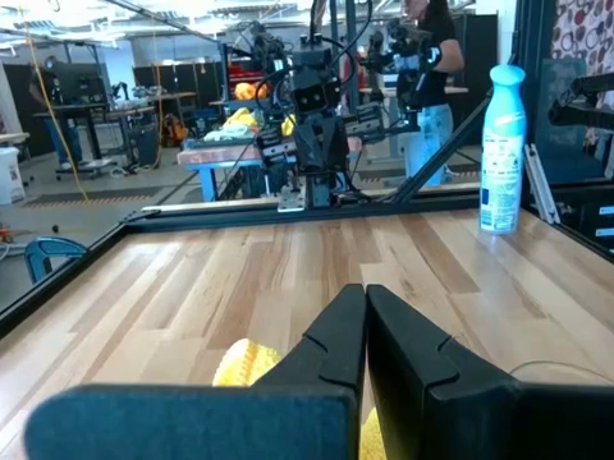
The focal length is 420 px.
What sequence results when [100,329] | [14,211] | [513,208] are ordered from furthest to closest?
[14,211] → [513,208] → [100,329]

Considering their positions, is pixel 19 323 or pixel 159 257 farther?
pixel 159 257

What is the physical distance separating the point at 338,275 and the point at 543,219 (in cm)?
37.7

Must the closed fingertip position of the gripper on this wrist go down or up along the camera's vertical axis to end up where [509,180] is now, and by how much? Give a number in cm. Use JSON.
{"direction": "up", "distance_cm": 9.3}

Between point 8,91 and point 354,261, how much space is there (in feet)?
17.522

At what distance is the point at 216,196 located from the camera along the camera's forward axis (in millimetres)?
1967

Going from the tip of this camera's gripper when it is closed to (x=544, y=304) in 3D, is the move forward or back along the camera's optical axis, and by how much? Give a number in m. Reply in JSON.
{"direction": "forward", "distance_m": 0.321}

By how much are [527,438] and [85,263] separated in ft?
2.327

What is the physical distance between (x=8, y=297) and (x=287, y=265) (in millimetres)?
2704

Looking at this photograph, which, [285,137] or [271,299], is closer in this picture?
[271,299]

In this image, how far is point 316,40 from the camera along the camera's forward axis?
62.6cm

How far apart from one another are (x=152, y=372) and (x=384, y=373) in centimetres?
36.4

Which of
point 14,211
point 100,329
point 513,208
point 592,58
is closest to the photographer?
point 100,329

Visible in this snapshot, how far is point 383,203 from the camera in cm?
75.4

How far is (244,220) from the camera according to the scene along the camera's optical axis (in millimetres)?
771

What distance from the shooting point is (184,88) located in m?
4.778

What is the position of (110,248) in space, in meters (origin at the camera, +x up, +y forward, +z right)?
(-0.032, 0.721, -0.332)

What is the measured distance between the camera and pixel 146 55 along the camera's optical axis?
4.651 metres

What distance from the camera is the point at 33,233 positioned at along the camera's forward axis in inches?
142.33

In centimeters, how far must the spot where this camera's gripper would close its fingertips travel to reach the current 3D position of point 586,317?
40.0

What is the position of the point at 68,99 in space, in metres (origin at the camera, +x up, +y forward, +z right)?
(1.400, 4.550, -2.538)

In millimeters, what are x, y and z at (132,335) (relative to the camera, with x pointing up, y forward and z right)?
(-114, 456, -188)

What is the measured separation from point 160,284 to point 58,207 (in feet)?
14.485

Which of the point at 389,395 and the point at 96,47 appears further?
the point at 96,47

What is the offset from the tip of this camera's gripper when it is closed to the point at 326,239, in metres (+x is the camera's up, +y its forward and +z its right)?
(0.005, 0.561, 0.017)

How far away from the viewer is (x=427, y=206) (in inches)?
29.60

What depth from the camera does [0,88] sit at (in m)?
4.510
